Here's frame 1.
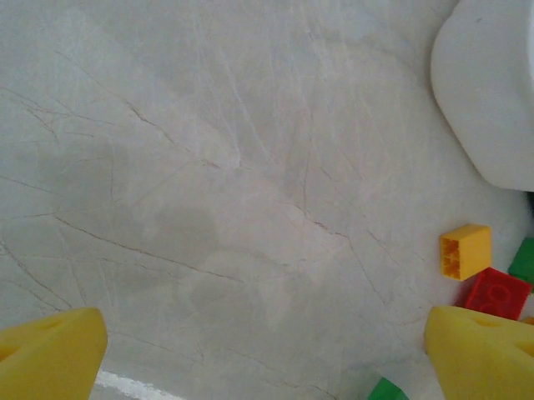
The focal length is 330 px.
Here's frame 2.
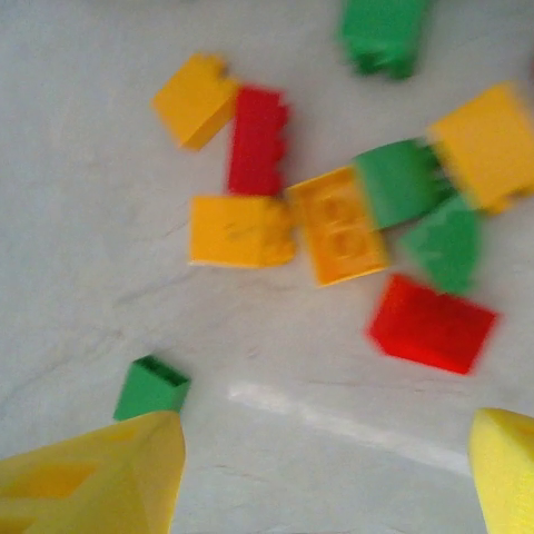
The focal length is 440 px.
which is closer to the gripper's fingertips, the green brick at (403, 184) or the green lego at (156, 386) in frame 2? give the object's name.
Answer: green brick
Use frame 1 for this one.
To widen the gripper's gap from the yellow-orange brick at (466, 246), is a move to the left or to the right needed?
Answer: left
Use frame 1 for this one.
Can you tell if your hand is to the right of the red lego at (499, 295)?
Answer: No
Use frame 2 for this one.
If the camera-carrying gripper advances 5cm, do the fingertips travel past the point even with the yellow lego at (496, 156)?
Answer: No
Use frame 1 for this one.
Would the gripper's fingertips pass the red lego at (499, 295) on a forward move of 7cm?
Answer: No
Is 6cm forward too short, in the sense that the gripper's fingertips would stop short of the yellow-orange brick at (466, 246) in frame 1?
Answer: Yes
